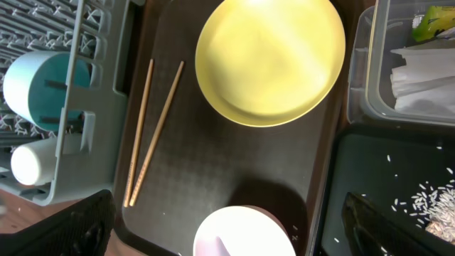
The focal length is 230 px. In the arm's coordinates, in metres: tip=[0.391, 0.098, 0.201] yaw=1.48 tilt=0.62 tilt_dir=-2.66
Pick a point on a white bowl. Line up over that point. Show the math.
White bowl: at (240, 231)
Going straight down, the gripper lands at: (285, 167)
Offset right in the image ≈ -0.058 m
Offset up in the image ≈ -0.084 m
Image right, in the arm's axes = (cos(yaw), sin(yaw)) = (cos(1.48), sin(1.48)) = (0.091, 0.996)
Image up, in the arm's axes = (-sin(yaw), cos(yaw)) = (-0.996, 0.091)
Move = offset right · image right + offset up · image up = -0.058 · (0.091, 0.996) + (-0.084) · (-0.996, 0.091) = (0.078, -0.065) m
Goal = tip + move = (0.391, 0.098) + (0.078, -0.065) = (0.469, 0.033) m
Length of the move = √(0.078² + (-0.065)²) = 0.102 m
Lined up already (within 0.02 m)? 0.102 ≥ 0.02, so no
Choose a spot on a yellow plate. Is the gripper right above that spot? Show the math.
Yellow plate: at (271, 48)
Going straight down, the gripper lands at: (285, 167)
Offset right in the image ≈ -0.016 m
Offset up in the image ≈ 0.153 m
Image right, in the arm's axes = (cos(yaw), sin(yaw)) = (cos(1.48), sin(1.48)) = (0.091, 0.996)
Image up, in the arm's axes = (-sin(yaw), cos(yaw)) = (-0.996, 0.091)
Move = offset right · image right + offset up · image up = -0.016 · (0.091, 0.996) + 0.153 · (-0.996, 0.091) = (-0.154, -0.002) m
Goal = tip + move = (0.391, 0.098) + (-0.154, -0.002) = (0.237, 0.096) m
Length of the move = √((-0.154)² + (-0.002)²) = 0.154 m
Lined up (within 0.02 m)? 0.154 ≥ 0.02, so no
